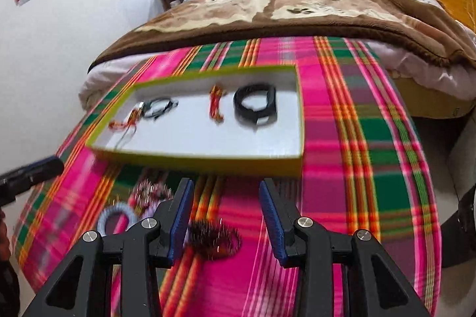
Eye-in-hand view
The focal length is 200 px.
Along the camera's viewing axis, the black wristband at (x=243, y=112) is 229 millimetres out.
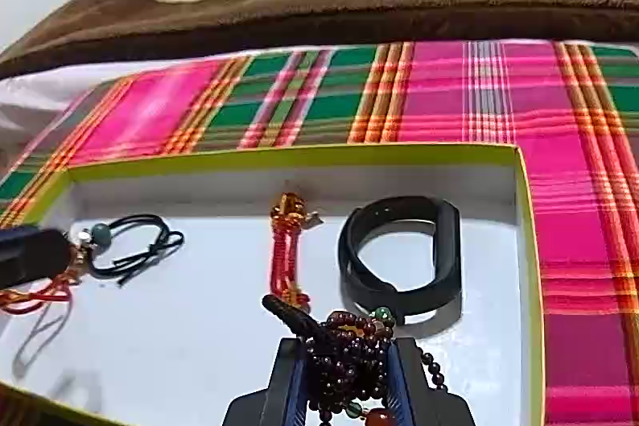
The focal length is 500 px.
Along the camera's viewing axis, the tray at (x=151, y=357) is 208 millimetres out.
